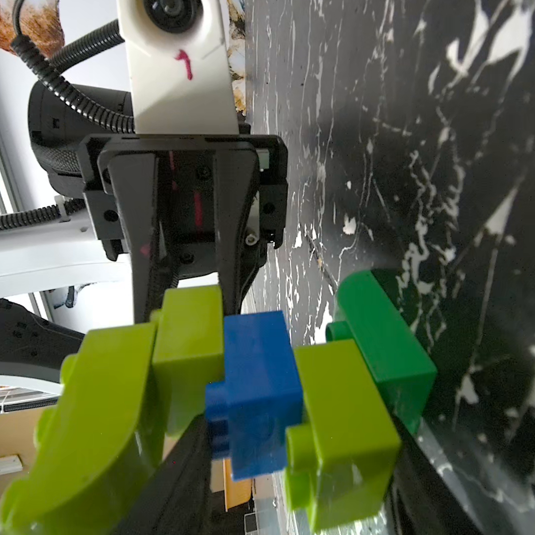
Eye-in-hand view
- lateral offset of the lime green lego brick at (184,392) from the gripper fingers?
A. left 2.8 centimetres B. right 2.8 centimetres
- A. left 2.8 centimetres
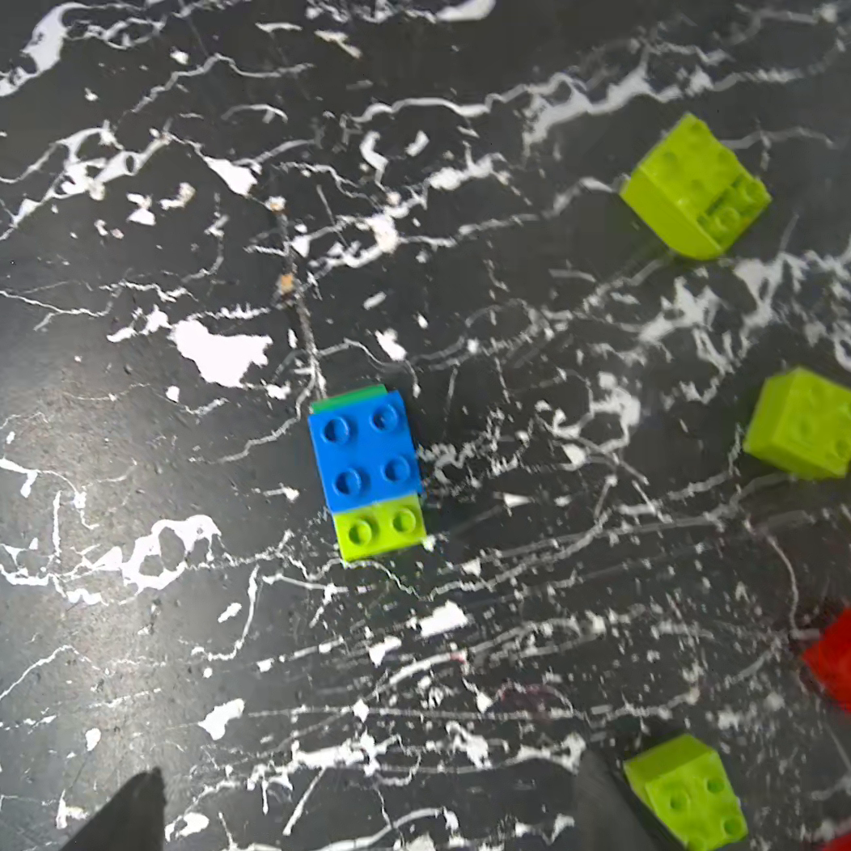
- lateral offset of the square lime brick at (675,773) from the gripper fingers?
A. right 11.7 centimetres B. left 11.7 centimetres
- A. right 11.7 centimetres
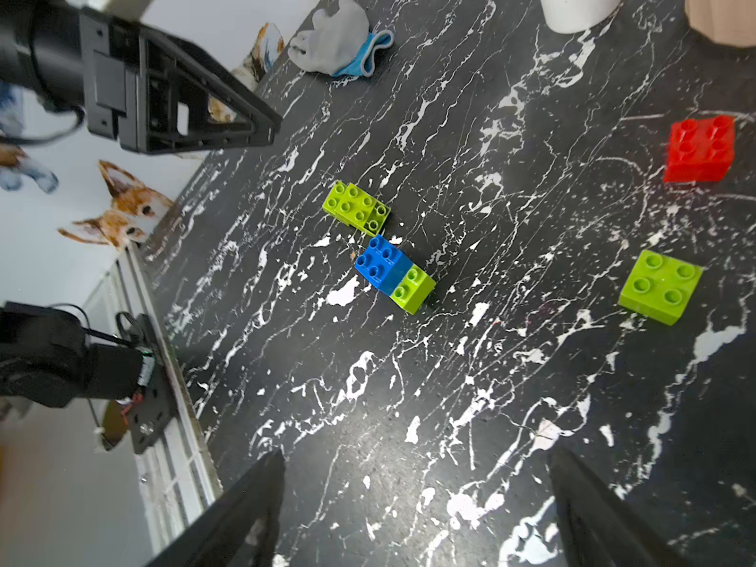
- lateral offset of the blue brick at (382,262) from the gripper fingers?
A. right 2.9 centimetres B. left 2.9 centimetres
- B. left 2.9 centimetres
